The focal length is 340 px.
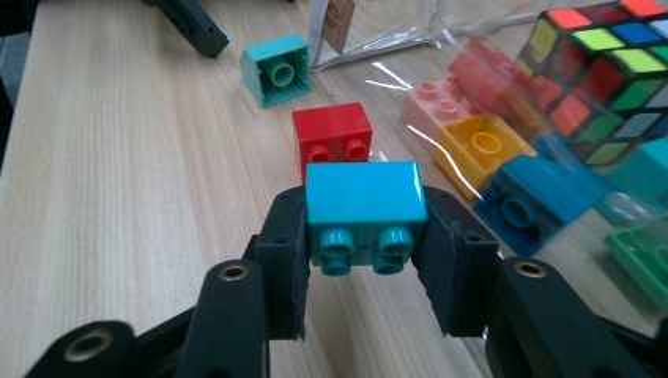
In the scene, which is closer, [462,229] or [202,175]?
[462,229]

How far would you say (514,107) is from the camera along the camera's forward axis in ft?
0.510

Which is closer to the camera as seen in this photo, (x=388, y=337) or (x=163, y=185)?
(x=388, y=337)

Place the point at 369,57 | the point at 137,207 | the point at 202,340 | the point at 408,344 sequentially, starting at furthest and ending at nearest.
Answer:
the point at 369,57, the point at 137,207, the point at 408,344, the point at 202,340

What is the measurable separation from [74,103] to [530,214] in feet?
0.785

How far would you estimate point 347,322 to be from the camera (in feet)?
0.420

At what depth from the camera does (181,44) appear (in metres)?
0.232

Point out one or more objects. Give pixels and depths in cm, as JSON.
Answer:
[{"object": "turquoise two-stud brick", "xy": [363, 202], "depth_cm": 8.1}, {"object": "red brick", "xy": [331, 131], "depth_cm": 14.2}]

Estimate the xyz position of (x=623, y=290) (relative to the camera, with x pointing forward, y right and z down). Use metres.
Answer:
(0.138, 0.117, 0.041)

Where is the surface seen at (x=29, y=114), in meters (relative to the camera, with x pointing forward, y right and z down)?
(0.188, -0.168, -0.041)

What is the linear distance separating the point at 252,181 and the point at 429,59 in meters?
0.147

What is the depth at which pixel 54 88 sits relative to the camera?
201 millimetres

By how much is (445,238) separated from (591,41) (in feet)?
0.419

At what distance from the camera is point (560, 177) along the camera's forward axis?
0.131 metres

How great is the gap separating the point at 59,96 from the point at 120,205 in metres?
0.097

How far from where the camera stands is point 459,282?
2.78 inches

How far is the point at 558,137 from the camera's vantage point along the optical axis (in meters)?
0.158

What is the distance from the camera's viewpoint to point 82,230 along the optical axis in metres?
0.147
